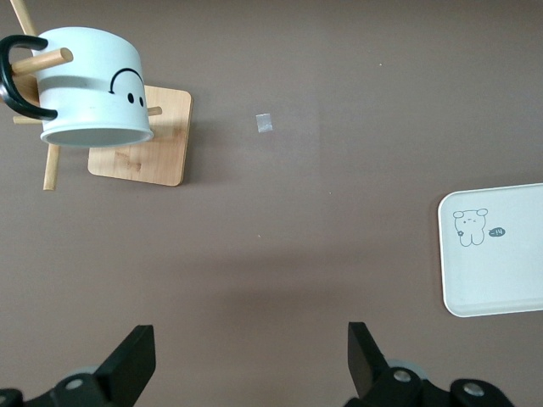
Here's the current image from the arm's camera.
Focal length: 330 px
move needed by the fingertips to reach the cup at pixel (93, 105), gripper frame Answer: left 0.140 m / up 0.137 m / forward 0.119 m
I need the distance from the fingertips to the small pale scrap at pixel (263, 119). Answer: 0.441 m
